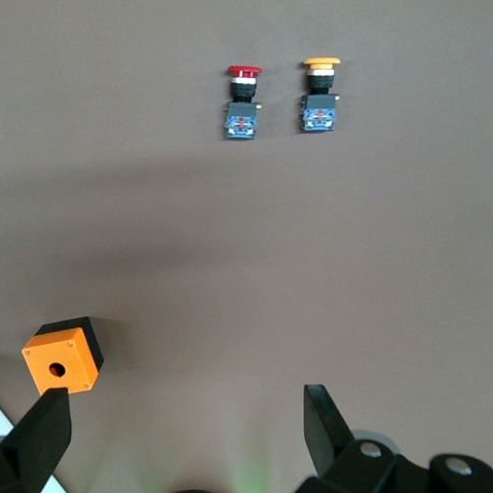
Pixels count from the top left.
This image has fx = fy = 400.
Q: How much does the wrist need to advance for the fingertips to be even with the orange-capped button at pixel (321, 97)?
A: about 297 mm
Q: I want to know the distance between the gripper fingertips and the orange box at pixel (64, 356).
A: about 396 mm
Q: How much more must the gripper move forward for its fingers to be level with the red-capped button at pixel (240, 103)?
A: about 300 mm
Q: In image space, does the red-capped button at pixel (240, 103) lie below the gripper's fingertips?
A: no
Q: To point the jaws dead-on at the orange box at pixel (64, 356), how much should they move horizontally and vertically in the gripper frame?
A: left: 176 mm; down: 119 mm
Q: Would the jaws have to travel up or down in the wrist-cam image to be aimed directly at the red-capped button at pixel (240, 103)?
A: up
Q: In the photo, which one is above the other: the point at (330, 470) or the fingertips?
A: the fingertips
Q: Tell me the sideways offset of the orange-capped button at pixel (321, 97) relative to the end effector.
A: right: 134 mm
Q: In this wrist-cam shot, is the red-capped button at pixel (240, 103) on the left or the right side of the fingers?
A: right
